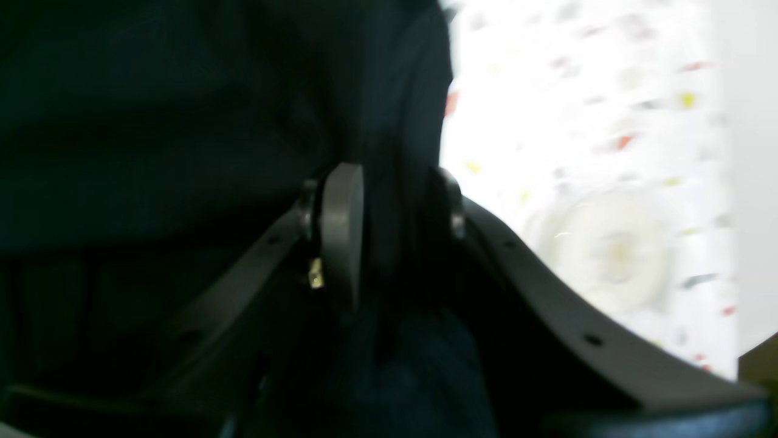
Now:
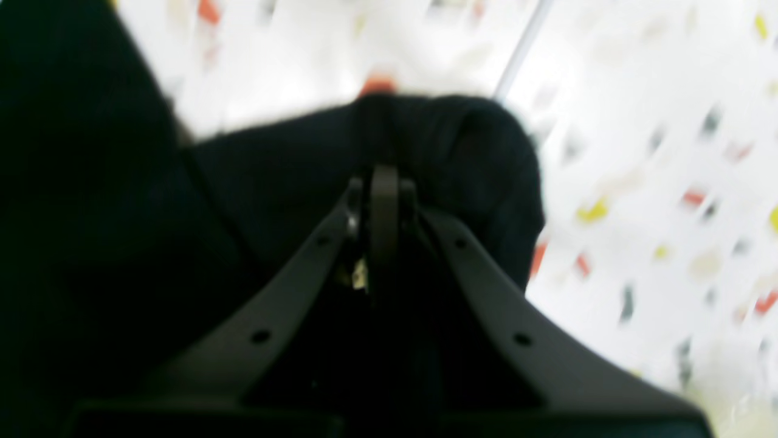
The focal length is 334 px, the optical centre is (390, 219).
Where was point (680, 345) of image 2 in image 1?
[557, 172]
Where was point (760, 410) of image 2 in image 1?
[611, 207]
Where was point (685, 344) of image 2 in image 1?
[561, 172]
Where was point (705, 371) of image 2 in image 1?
[576, 192]
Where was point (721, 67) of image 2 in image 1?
out of view
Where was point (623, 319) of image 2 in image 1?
[517, 152]
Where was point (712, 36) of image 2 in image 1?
out of view
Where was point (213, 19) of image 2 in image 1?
out of view
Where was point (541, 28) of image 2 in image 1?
out of view
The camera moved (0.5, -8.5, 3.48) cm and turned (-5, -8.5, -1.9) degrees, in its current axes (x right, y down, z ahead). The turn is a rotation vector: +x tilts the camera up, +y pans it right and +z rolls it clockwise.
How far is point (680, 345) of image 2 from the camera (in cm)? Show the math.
Same point in image 1: (557, 172)
Lens distortion: small
Corrected for the turn = (557, 172) rotated by (5, 8.5, 1.9) degrees = (630, 143)
Shift in y = 143 - 345 = -202 px
Pixels from centre = 143 - 219 = -76 px
Depth = (focal length * move down - pixels from centre * move ahead) / shift = (334 * (-8.5) - (-76) * 3.48) / (-202) = (-2839 - (-264.48)) / (-202) = -2574.52 / (-202) = 12.7 cm
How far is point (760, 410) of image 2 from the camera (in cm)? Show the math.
Same point in image 1: (611, 207)
Lens distortion: too large to triangulate
Depth by eye: about 11.7 cm
